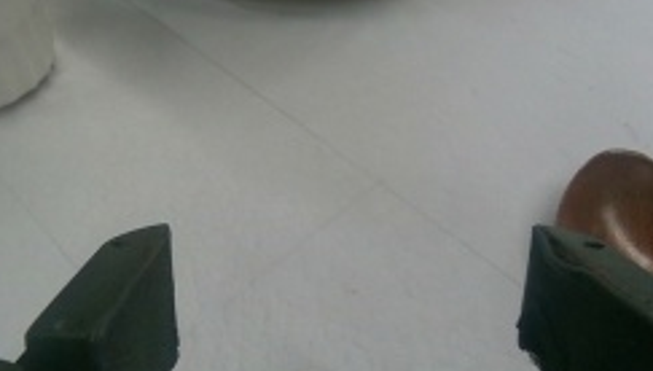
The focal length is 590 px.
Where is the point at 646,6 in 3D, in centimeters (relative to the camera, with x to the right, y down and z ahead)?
(14.2, -7.9, 27.3)

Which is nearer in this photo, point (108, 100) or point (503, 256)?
point (503, 256)

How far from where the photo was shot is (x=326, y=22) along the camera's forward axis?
0.257m

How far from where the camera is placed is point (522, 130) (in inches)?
8.58

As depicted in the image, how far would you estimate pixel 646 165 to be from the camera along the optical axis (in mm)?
182

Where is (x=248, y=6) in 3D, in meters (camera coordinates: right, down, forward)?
(-0.035, -0.078, 0.263)

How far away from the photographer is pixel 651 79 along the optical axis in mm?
240

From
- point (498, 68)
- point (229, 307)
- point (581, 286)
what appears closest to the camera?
point (581, 286)

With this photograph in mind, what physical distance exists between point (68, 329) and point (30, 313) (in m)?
0.112

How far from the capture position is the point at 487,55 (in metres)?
0.246

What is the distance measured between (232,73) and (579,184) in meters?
0.132

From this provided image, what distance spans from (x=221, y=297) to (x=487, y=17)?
174 mm

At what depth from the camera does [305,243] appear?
0.594 ft

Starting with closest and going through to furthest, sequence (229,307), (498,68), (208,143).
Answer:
(229,307) < (208,143) < (498,68)

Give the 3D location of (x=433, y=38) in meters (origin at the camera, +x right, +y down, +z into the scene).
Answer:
(0.045, -0.061, 0.252)

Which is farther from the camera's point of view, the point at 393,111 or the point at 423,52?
the point at 423,52

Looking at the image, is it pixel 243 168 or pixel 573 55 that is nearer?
pixel 243 168

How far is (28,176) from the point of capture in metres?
0.195

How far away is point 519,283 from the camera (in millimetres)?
175

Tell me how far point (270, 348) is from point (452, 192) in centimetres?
8.1

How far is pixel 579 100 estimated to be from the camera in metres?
0.229

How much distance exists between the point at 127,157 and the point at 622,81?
0.627 feet

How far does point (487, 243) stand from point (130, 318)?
0.133 meters
